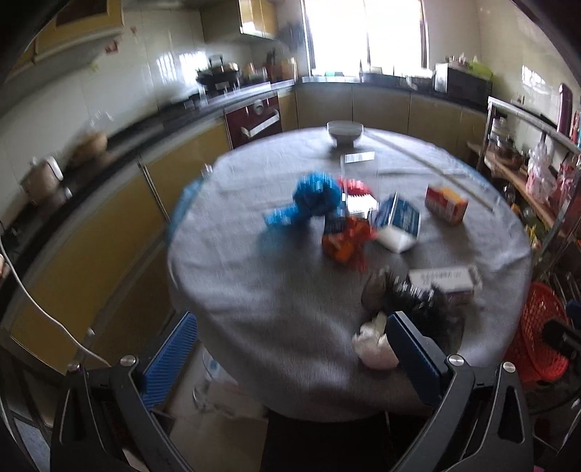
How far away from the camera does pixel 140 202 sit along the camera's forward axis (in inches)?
19.01

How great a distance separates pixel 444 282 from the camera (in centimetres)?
24.6

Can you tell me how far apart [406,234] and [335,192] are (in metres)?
0.120

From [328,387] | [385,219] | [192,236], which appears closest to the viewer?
[328,387]

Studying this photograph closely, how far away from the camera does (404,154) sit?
1.900ft

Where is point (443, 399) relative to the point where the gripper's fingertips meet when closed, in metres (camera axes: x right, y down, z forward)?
(0.047, 0.011, -0.087)

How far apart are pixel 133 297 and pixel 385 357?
24.00 inches

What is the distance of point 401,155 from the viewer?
57.3 cm

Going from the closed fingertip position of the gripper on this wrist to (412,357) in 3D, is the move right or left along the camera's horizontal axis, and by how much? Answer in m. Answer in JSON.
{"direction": "right", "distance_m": 0.052}

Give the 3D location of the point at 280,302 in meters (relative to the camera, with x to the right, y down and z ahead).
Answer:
(-0.012, 0.068, 0.276)

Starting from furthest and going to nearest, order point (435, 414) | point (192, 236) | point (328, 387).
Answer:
point (192, 236)
point (328, 387)
point (435, 414)

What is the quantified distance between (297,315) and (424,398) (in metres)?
0.206

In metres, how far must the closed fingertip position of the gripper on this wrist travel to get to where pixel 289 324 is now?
0.134

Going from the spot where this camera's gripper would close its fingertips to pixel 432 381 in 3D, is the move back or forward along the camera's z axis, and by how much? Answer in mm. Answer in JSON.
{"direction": "back", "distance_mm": 72}

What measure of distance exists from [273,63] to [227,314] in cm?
222.1

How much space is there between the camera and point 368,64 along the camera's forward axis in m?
1.404

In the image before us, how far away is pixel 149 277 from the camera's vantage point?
1.795ft

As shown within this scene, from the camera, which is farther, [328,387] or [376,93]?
[376,93]

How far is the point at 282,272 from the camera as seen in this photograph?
311 mm

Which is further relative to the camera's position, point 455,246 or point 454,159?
point 454,159

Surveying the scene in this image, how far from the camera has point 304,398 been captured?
0.632ft

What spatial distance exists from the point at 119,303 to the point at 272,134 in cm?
110.2

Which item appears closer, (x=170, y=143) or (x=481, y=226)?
(x=481, y=226)

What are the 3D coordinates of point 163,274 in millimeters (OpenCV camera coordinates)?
(-389, 79, 603)

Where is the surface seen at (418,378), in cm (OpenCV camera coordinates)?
(5.2, 5.3, 6.8)

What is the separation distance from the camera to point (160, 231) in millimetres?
571

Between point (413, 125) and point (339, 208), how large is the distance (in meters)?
1.506
